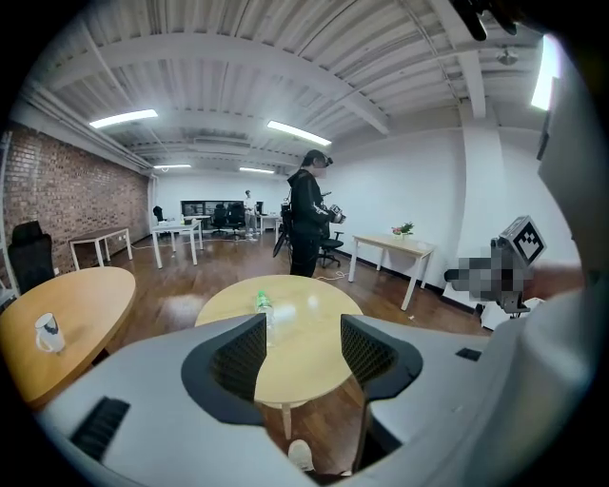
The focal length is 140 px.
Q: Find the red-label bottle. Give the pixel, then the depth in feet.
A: I can't answer that: there isn't a red-label bottle in the photo.
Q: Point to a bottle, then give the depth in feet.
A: (264,307), 1.4 ft
